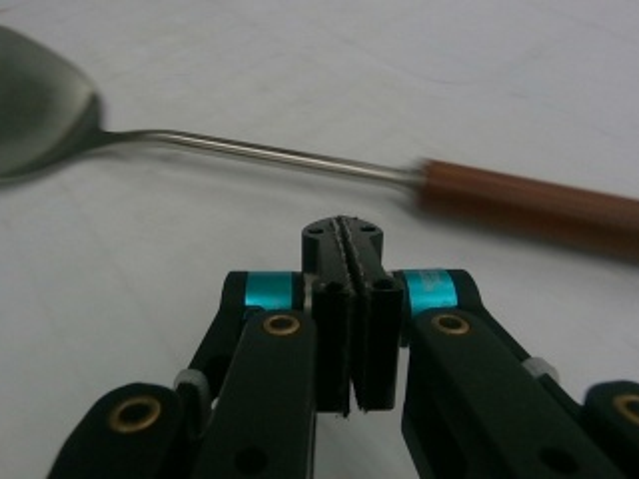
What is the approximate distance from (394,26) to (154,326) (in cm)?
19.1

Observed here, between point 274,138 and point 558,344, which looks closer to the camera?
point 558,344

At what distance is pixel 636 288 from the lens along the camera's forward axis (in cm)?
13.5

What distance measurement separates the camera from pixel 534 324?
0.128m

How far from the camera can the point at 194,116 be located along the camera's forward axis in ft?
0.603

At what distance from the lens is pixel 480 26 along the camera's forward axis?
22.6cm

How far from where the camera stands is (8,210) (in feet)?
0.499

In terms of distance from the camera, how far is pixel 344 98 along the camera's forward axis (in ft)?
0.626

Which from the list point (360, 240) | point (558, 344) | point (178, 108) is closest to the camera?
point (360, 240)

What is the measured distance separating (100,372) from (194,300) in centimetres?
3.2

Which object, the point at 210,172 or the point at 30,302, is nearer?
the point at 30,302

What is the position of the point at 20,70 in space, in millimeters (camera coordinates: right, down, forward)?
(-146, -83, 202)

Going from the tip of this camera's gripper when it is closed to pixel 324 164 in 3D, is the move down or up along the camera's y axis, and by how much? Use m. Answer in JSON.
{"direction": "up", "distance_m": 0.034}

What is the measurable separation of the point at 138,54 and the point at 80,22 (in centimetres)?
5.5

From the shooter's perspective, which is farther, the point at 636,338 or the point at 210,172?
the point at 210,172

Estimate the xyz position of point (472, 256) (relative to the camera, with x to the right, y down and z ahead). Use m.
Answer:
(0.049, 0.005, 0.142)

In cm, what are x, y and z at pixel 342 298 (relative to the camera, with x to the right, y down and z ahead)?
(0.4, 1.0, 7.3)

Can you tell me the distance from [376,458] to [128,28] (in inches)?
9.45

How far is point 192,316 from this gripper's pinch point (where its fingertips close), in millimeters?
46

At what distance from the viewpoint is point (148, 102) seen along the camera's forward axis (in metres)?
0.190

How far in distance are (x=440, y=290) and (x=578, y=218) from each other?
0.260ft

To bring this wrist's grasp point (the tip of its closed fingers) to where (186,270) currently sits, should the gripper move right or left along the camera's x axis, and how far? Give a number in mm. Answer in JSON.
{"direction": "left", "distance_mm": 45}

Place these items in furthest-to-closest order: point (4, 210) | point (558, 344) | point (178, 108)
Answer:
point (178, 108) → point (4, 210) → point (558, 344)

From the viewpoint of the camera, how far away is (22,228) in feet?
0.483

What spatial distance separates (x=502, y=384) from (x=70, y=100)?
0.681 ft

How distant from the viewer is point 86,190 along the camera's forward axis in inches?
6.24

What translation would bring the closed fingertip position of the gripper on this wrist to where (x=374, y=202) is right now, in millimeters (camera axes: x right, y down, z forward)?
(17, -19, 42)
